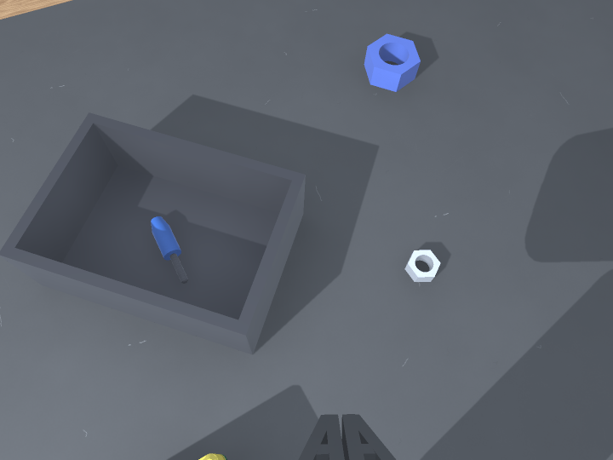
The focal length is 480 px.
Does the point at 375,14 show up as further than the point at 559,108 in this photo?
Yes

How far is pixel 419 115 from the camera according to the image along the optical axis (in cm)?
32.5

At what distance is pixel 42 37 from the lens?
344 mm

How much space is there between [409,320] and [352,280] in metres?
0.04

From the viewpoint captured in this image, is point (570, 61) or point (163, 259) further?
point (570, 61)

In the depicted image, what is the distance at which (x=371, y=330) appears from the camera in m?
0.26

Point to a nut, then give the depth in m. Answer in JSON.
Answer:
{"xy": [426, 258], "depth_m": 0.276}

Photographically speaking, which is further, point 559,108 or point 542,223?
point 559,108

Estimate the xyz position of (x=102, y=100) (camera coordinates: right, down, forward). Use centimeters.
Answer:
(-13.6, -8.6, 32.2)

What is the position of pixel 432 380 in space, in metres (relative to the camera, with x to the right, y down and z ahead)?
(0.066, 0.078, 0.252)

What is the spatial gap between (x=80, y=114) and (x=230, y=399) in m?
0.21

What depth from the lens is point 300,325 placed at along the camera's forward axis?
262mm

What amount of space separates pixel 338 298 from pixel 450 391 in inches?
2.95

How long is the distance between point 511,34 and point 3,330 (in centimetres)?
38.4

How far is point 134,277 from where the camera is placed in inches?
10.52

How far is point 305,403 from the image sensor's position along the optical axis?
245 mm

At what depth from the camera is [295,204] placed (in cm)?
24.5

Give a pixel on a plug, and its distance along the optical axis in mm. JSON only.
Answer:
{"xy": [168, 245], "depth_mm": 265}

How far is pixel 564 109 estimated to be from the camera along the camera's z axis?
33.1cm
